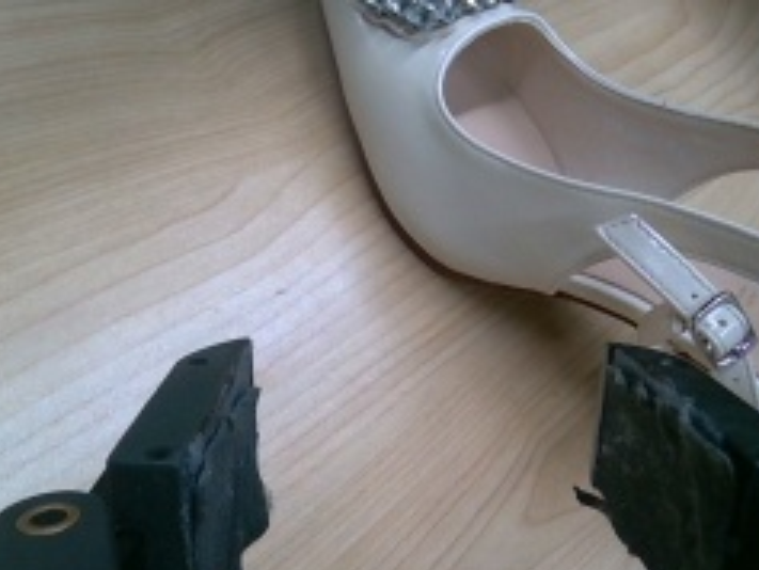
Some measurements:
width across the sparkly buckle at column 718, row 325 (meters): 0.012
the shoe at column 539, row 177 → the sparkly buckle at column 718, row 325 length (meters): 0.059
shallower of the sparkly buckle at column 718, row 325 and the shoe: sparkly buckle
